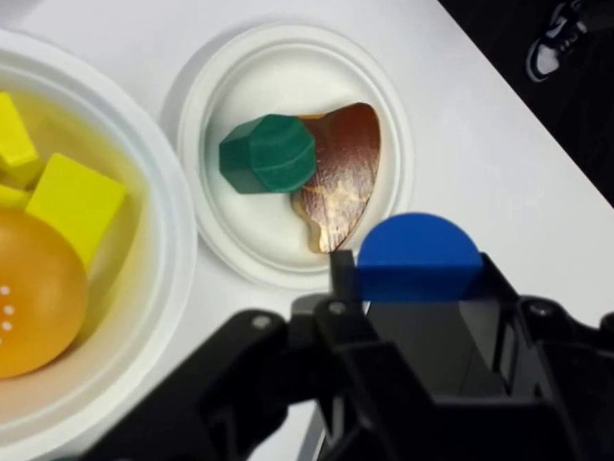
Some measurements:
Swinging the camera right or left: which one points it more at the blue half-round block located at (419, 250)? -> right
Would the blue half-round block located at (419, 250) need a longer hook than the dark green block located at (271, 155) to pull it in to the camera? -> no
Suppose the frame gets spun around a half turn. Would the blue half-round block located at (419, 250) then be to the right or left of the dark green block located at (271, 155)? -> left
